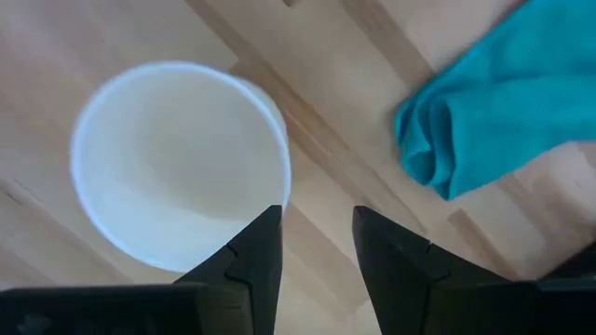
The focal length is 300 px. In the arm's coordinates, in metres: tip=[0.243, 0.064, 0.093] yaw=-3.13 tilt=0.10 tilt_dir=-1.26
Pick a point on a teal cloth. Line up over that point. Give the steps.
Teal cloth: at (506, 106)
Spot straight below the gripper: (316, 153)
Error right in the image ≈ 0.117 m
Error up in the image ≈ 0.035 m
Image right, in the arm's axes = (cos(yaw), sin(yaw)) = (cos(-3.13), sin(-3.13)) = (-1.000, -0.012)
Image up, in the arm's axes = (-sin(yaw), cos(yaw)) = (0.012, -1.000)
Move = error right * image right + error up * image up = 0.117 * (-1.000, -0.012) + 0.035 * (0.012, -1.000) = (-0.117, -0.036) m
New position = tip + move = (0.243, 0.064) + (-0.117, -0.036) = (0.126, 0.028) m
Distance to move = sqrt((-0.117)^2 + (-0.036)^2) = 0.122 m
Lined up to begin with (within 0.02 m)? 0.122 >= 0.02, so no
